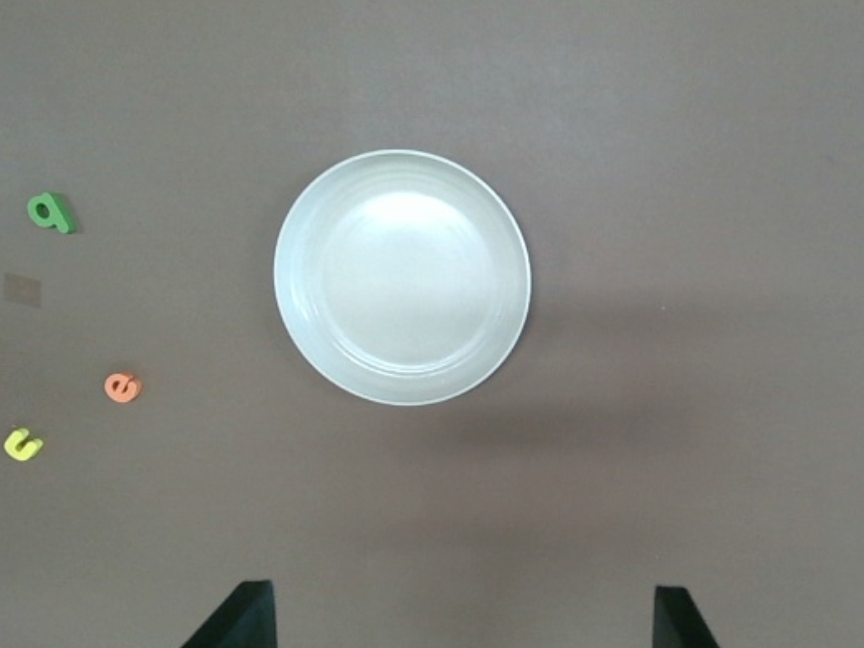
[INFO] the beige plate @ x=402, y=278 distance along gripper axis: 363mm
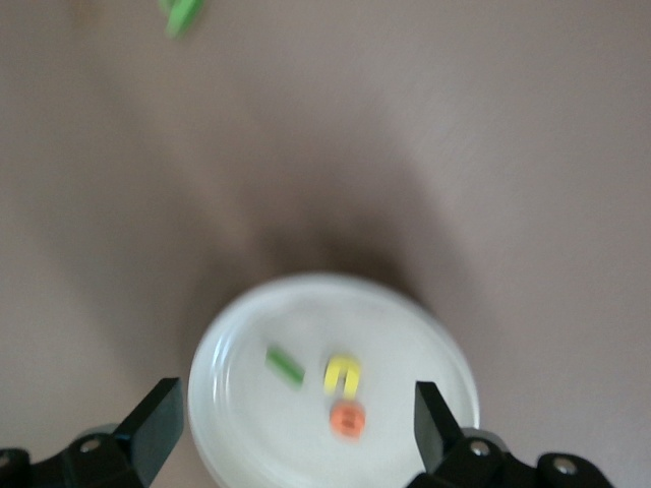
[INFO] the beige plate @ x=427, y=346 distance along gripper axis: 97mm
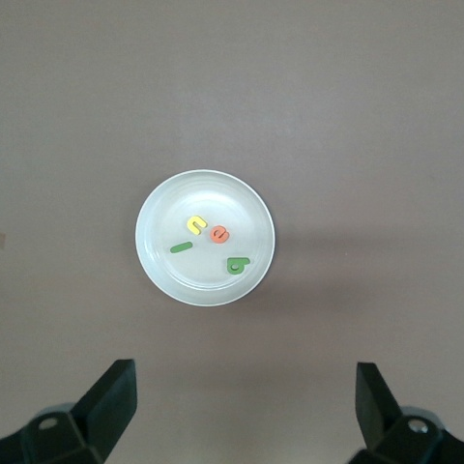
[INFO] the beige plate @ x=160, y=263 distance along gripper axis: 390mm
